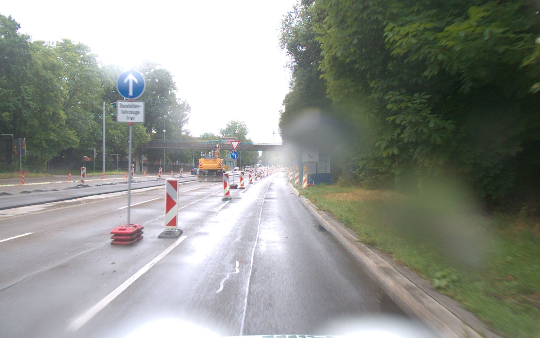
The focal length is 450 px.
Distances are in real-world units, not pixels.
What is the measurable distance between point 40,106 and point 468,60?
161 feet

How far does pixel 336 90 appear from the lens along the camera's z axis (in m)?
11.5

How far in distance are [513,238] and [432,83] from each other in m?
3.97

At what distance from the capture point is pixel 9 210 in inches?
635

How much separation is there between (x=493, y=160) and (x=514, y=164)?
0.57 meters

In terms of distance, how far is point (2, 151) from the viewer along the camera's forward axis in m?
45.5

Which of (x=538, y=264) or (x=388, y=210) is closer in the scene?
(x=538, y=264)

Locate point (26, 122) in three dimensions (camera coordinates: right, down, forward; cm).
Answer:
(-2581, -434, 4723)

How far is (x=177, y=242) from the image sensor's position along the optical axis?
9984 millimetres

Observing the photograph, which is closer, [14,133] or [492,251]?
[492,251]

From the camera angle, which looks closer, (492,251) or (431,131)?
(492,251)

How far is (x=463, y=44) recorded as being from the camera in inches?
292

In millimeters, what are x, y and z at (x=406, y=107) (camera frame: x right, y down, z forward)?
(2702, -1139, 9296)

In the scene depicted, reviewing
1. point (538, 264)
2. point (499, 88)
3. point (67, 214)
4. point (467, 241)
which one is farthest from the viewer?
point (67, 214)

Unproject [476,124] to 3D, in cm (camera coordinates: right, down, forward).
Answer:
(458, -91, 1028)

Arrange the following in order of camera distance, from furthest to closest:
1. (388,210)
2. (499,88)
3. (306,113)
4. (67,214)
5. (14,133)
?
(14,133) → (306,113) → (67,214) → (388,210) → (499,88)

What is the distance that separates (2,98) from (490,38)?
46265 mm

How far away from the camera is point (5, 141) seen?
42.3m

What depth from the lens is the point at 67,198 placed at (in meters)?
21.6

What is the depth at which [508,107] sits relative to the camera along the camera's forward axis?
34.2 ft

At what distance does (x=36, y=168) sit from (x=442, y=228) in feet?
167

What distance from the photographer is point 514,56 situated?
27.2 ft

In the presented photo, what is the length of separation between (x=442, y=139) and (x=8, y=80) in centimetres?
4898
